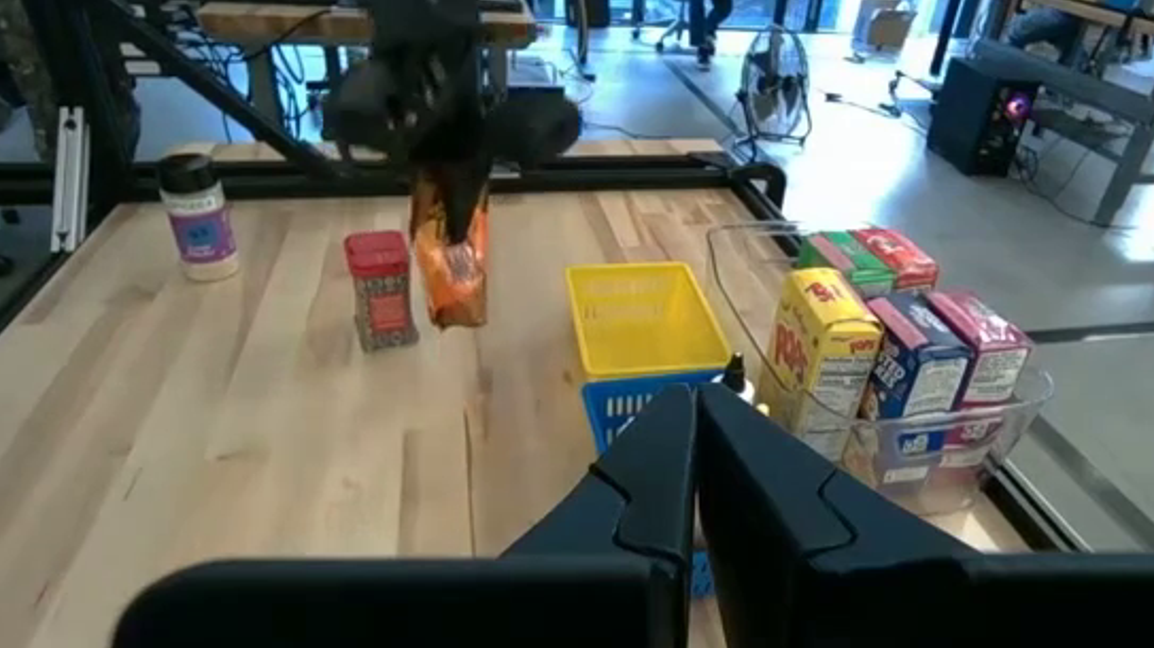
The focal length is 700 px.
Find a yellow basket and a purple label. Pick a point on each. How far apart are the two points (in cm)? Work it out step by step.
Yellow basket: pixel (649, 334), depth: about 62.7 cm
Purple label: pixel (205, 239), depth: about 62.1 cm
Offset in the image plane: about 40.9 cm
Depth offset = 62.7 - 62.1 = 0.6 cm
Total distance = sqrt(offset in the image plane^2 + depth offset^2) = sqrt(40.9^2 + 0.6^2) = 40.9 cm
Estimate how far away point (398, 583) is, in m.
0.04
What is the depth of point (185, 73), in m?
0.72
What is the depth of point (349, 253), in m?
0.55
